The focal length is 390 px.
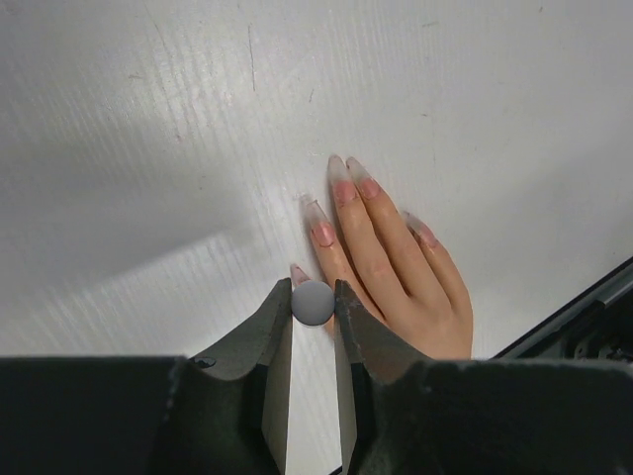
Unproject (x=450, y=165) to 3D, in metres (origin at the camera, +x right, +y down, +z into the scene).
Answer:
(0.078, -0.046, 0.230)

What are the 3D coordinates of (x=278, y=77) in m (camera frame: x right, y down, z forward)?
(-0.017, -0.070, 0.163)

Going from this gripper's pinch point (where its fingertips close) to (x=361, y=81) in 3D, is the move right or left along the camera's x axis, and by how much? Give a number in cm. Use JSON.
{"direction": "right", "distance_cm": 2.2}

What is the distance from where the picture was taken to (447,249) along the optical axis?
255 millimetres

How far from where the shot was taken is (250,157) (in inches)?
6.68

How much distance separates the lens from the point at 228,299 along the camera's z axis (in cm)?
18.9

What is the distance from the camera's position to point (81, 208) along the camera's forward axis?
5.70 inches

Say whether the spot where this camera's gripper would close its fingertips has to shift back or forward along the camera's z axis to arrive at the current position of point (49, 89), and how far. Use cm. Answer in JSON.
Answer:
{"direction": "back", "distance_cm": 2.1}

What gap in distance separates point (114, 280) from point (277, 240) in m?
0.073

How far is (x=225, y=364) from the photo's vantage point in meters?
0.073

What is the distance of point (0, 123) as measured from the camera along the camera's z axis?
12.5cm

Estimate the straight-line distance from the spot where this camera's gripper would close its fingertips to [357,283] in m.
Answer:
0.061

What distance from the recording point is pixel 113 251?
156 mm

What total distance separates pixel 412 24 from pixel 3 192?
185 mm

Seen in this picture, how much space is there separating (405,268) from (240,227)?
90mm

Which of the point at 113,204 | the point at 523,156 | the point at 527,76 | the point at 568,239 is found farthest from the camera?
the point at 568,239

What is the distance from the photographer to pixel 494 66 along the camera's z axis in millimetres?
220

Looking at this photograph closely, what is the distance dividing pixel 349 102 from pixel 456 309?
137 millimetres

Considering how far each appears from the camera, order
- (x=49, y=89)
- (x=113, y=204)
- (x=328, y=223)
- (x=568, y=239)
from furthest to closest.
(x=568, y=239)
(x=328, y=223)
(x=113, y=204)
(x=49, y=89)

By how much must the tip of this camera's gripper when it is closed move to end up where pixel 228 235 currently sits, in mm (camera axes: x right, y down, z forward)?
(-39, -21, 28)

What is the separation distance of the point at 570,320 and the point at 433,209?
0.831 ft

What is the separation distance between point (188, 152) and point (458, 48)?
0.493 ft

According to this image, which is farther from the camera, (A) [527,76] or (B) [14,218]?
(A) [527,76]

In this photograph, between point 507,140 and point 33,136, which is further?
point 507,140

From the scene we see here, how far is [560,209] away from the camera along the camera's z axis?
305 mm

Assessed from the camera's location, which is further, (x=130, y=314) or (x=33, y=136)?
(x=130, y=314)

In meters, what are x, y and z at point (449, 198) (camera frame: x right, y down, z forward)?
(0.080, -0.028, 0.239)
